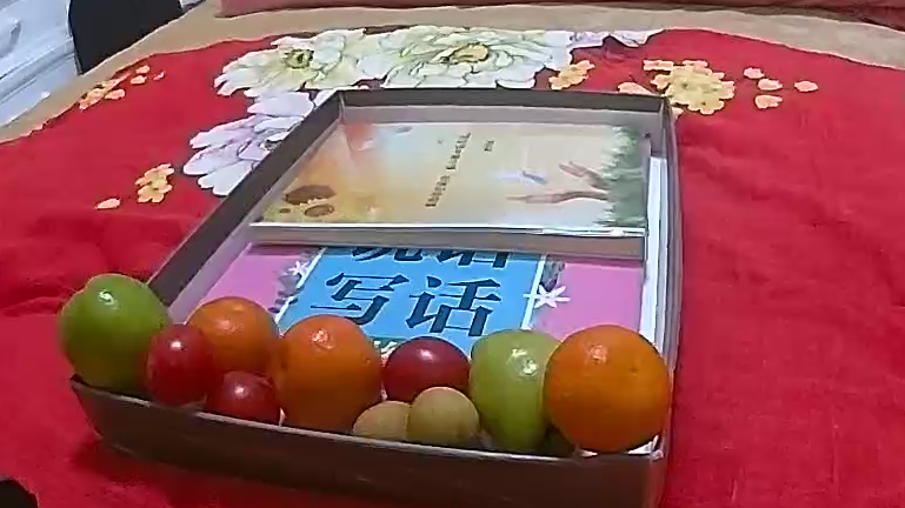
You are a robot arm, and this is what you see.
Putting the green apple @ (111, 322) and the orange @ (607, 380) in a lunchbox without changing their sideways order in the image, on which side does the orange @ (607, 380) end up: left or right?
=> Right
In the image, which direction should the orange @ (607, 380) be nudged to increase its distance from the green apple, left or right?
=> Right
